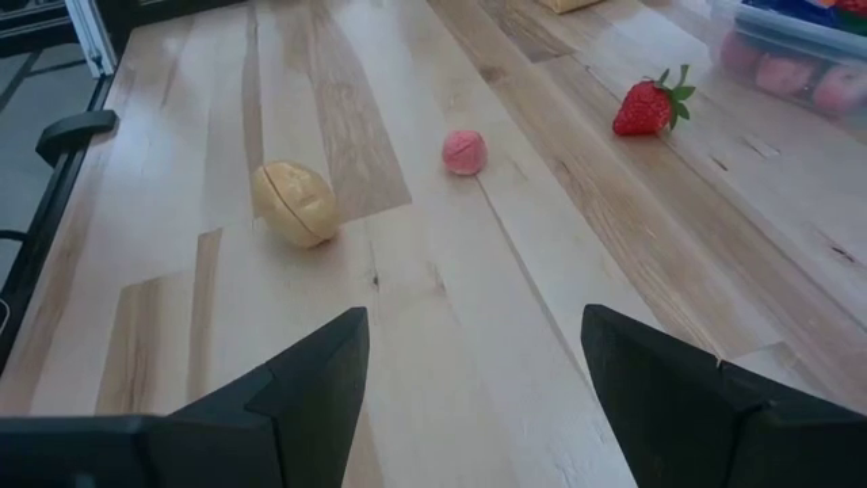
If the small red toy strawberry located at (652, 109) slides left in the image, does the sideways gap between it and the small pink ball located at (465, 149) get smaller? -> Yes.
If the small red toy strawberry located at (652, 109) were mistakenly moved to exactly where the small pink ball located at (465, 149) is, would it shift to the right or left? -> Left.
